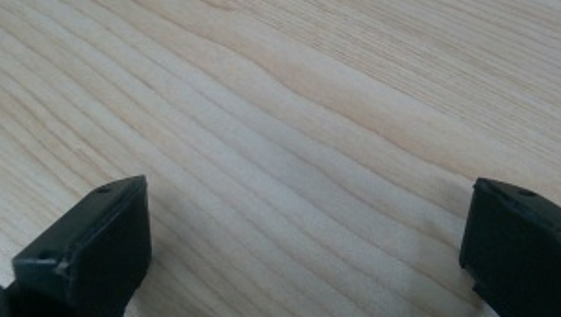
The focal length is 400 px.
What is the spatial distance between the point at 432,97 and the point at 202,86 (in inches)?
3.17

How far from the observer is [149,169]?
13.1 cm

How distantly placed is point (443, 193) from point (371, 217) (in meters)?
0.025

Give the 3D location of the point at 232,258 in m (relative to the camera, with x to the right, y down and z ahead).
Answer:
(-0.014, 0.030, 0.118)

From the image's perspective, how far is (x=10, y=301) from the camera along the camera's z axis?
5.9cm

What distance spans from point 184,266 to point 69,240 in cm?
5.8

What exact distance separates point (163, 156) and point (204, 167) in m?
0.014

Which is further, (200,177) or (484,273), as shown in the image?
(200,177)

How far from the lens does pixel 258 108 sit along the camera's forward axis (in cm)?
14.0

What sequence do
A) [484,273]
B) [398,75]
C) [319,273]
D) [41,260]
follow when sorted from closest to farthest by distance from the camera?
[41,260], [484,273], [319,273], [398,75]

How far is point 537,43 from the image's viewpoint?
154 mm

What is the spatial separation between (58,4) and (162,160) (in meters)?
0.085

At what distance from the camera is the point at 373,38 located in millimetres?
154

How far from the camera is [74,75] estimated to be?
0.479ft

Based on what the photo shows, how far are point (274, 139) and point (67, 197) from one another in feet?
0.229

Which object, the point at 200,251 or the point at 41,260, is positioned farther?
the point at 200,251

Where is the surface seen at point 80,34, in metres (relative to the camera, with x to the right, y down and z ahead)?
(-0.077, -0.048, 0.154)

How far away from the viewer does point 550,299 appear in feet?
0.226

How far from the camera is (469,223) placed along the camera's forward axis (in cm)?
9.4

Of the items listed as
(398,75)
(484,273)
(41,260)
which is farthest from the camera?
(398,75)

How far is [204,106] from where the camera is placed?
0.141 metres

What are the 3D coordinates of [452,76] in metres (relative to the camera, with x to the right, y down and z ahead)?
(0.061, -0.029, 0.147)

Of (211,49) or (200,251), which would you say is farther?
(211,49)
